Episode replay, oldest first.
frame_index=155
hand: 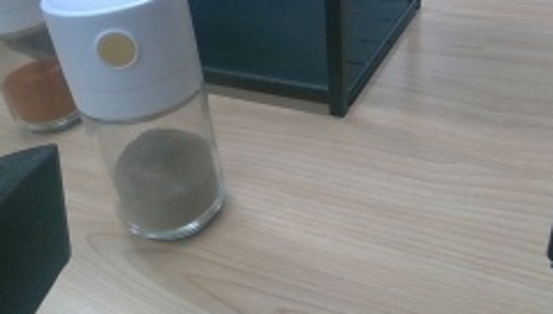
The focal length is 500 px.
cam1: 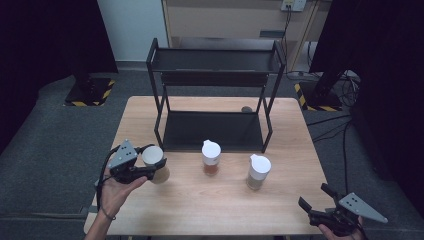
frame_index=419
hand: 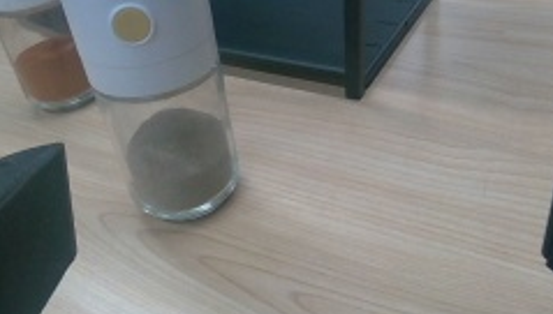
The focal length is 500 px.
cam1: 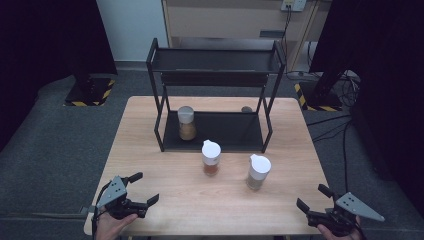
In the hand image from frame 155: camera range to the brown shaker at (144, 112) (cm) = 24.3
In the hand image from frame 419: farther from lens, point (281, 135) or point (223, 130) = point (281, 135)
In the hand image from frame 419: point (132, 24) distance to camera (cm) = 21.6
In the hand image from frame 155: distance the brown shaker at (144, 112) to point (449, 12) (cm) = 40.3
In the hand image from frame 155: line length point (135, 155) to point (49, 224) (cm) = 17.8
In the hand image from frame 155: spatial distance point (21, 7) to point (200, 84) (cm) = 17.3
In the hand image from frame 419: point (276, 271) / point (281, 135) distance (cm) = 11.9
